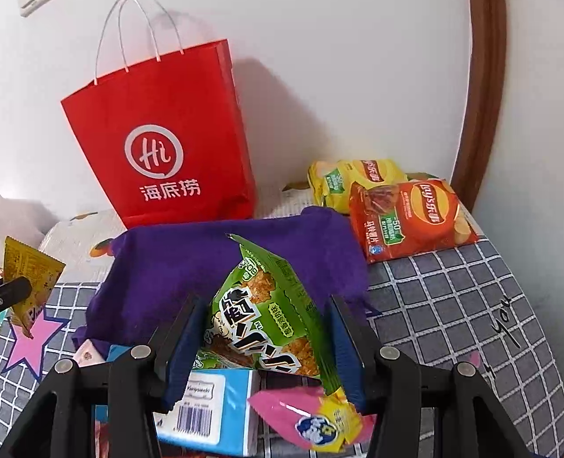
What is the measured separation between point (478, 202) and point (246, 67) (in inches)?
22.20

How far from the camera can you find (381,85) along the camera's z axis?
405 millimetres

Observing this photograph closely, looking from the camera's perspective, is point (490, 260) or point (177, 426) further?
point (490, 260)

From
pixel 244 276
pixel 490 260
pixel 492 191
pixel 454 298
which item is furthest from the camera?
pixel 492 191

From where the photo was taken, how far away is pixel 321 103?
423mm

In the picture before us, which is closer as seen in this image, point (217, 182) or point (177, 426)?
point (177, 426)

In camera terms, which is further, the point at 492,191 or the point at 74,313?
the point at 492,191

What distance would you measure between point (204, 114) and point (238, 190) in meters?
0.123

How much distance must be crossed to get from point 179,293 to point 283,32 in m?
0.411

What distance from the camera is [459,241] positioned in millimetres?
336

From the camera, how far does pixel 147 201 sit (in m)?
0.376

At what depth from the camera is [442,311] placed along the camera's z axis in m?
0.281

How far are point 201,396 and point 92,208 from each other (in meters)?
0.505

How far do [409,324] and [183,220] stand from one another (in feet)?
1.146

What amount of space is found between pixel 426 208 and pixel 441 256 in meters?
0.074

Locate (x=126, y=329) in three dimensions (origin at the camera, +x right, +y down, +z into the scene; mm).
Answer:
(-201, 131, 295)

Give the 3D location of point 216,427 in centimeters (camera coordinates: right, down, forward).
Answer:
(-4.9, 15.8, 17.0)

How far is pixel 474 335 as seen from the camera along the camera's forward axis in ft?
0.817

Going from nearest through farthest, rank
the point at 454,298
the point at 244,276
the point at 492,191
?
the point at 244,276 < the point at 454,298 < the point at 492,191

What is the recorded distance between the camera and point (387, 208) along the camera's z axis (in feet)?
1.129

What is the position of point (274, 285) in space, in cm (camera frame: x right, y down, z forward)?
(-0.3, 2.0, 9.6)

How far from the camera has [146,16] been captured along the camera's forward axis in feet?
0.927

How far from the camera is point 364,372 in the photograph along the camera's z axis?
0.066 metres
